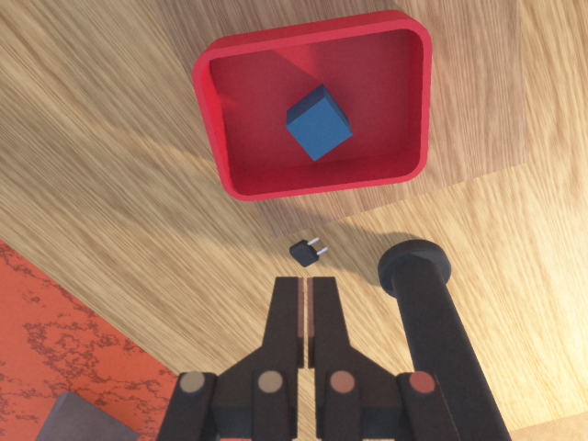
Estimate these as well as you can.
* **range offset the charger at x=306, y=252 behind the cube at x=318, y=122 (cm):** 12.7
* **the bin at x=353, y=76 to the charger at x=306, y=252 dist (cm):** 21.1
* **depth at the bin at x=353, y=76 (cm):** 38.4
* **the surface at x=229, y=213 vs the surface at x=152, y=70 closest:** surface at x=152, y=70
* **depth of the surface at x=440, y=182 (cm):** 45.1
